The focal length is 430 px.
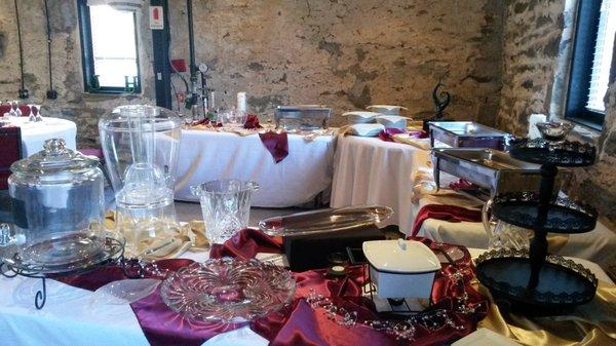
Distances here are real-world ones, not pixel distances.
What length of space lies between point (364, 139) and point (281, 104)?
4.82 ft

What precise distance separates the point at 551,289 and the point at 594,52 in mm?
1609

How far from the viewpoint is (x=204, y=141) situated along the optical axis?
9.74ft

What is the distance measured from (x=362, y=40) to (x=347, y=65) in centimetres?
24

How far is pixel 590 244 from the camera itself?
1.21m

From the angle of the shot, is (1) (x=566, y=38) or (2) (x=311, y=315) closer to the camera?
(2) (x=311, y=315)

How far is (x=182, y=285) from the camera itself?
32.8 inches

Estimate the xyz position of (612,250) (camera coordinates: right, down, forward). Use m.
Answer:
(0.86, 0.22, 1.22)

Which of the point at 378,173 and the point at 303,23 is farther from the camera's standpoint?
the point at 303,23

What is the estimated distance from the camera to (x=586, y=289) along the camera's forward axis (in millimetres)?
791

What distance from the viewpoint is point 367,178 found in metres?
2.65

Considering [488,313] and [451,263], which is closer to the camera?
[488,313]

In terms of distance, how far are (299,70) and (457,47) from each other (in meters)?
1.37

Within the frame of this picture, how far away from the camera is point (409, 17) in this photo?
12.0ft

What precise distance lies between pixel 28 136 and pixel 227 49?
72.2 inches

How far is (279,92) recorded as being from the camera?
3.94 m

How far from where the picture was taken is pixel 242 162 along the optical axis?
9.82 ft

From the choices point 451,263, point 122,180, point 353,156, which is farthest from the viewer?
point 353,156

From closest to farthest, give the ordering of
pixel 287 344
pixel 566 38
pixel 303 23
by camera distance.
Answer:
pixel 287 344, pixel 566 38, pixel 303 23

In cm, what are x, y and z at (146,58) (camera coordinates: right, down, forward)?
(-150, -107, 400)

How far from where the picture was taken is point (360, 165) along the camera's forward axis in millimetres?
2658

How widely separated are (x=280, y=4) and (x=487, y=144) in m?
2.54

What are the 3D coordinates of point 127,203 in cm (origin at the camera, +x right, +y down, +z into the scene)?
(-43, 7, 102)
